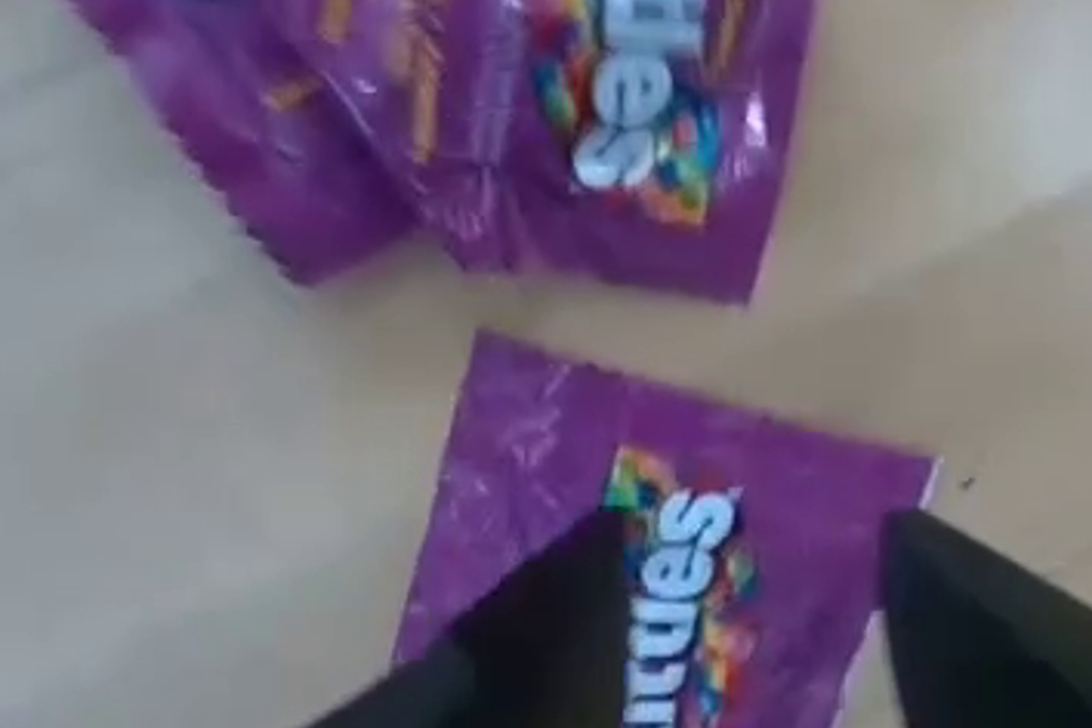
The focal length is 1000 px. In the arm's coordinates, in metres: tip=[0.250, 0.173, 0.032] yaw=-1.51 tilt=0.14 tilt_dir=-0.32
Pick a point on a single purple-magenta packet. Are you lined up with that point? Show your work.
Single purple-magenta packet: pixel (670, 590)
Spot straight below the gripper: (736, 461)
Gap right in the picture ≈ -0.010 m
Gap up in the picture ≈ -0.019 m
Picture right, in the arm's axes = (cos(yaw), sin(yaw)) = (cos(-1.51), sin(-1.51)) = (0.061, -0.998)
Picture up, in the arm's axes = (-sin(yaw), cos(yaw)) = (0.998, 0.061)
Move = gap right × picture right + gap up × picture up = -0.010 × (0.061, -0.998) + (-0.019) × (0.998, 0.061) = (-0.020, 0.009) m
Goal = tip + move = (0.250, 0.173) + (-0.020, 0.009) = (0.230, 0.182) m
Distance to move = √((-0.020)² + 0.009²) = 0.022 m
Lined up (within 0.02 m)? 0.022 ≥ 0.02, so no
